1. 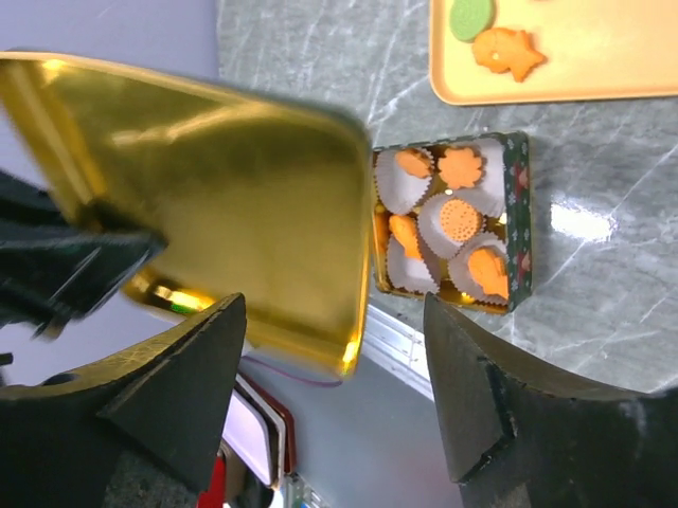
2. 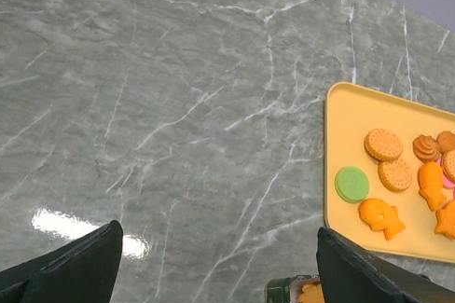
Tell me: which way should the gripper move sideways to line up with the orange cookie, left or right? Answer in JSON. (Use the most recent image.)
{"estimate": "right"}
